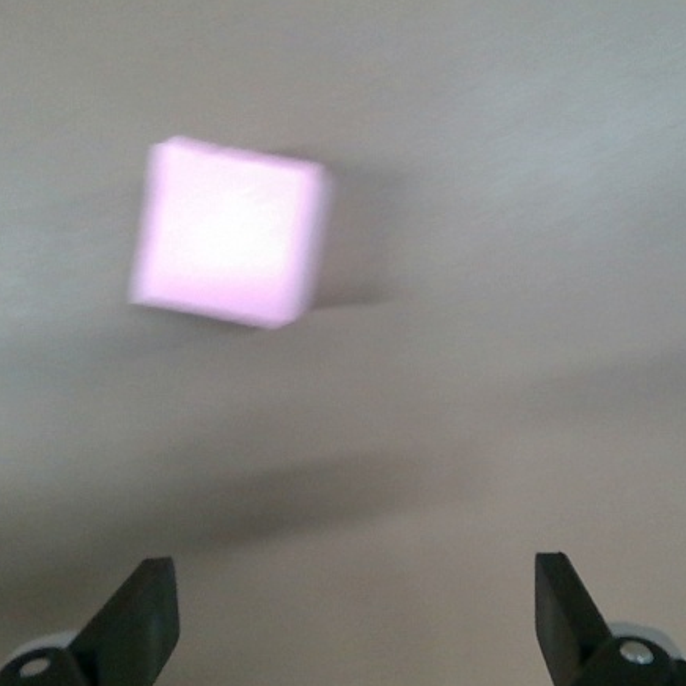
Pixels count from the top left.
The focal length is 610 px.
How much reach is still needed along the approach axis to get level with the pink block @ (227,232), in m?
0.083 m

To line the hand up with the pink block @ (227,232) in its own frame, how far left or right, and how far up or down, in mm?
left 55 mm, up 93 mm

